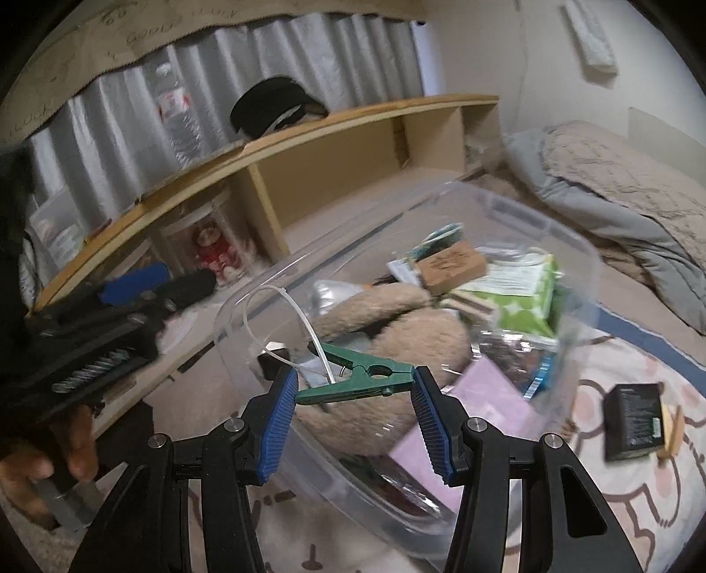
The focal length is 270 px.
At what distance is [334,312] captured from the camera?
0.715ft

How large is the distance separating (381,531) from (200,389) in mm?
435

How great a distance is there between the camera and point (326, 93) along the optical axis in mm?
664

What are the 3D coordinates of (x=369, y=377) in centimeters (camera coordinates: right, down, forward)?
(0.6, 3.1, 10.9)

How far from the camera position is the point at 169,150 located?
19.70 inches

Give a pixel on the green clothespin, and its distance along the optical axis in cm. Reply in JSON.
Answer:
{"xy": [358, 381], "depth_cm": 10.8}

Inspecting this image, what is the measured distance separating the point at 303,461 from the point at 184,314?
20.23 inches

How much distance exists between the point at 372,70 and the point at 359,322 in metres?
0.986

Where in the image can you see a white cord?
(309, 326)

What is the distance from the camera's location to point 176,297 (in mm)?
111

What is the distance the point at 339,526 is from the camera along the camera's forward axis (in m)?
0.233

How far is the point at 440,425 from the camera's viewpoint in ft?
0.253

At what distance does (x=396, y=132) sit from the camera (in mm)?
863

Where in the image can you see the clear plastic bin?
(552, 229)

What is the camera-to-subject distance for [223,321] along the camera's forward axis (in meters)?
0.212

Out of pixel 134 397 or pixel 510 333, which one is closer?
pixel 510 333

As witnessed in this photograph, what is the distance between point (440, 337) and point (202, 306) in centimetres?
55.0

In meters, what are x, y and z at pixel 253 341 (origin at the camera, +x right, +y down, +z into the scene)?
(-0.096, 0.036, 0.242)

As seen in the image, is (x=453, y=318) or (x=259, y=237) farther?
(x=259, y=237)

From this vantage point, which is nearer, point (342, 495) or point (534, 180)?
point (342, 495)
